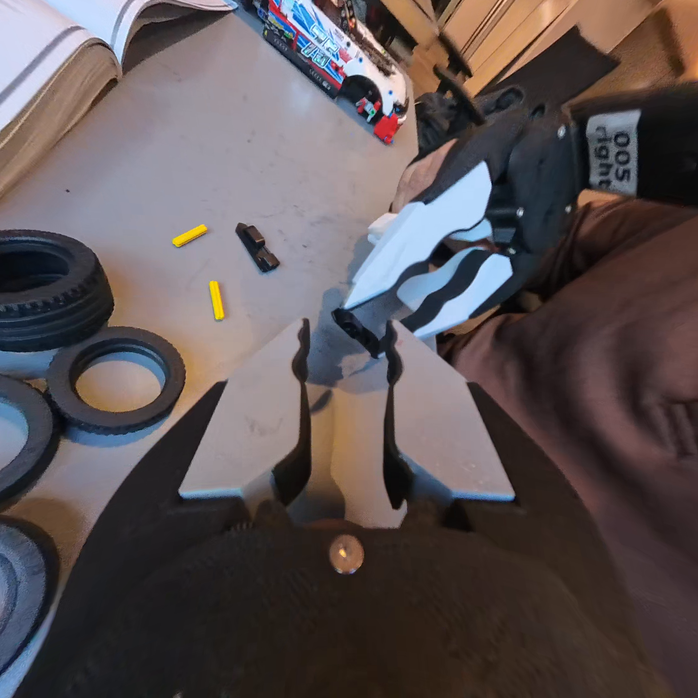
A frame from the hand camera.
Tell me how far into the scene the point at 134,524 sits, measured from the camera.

Approximately 5.7 cm.

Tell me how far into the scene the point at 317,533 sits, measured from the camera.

Approximately 5.2 cm.

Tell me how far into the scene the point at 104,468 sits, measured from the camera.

Approximately 11.0 cm.

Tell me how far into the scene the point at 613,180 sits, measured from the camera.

Approximately 15.5 cm.

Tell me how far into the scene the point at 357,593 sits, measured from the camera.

Approximately 4.5 cm.

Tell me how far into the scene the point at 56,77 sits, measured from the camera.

Approximately 13.3 cm.

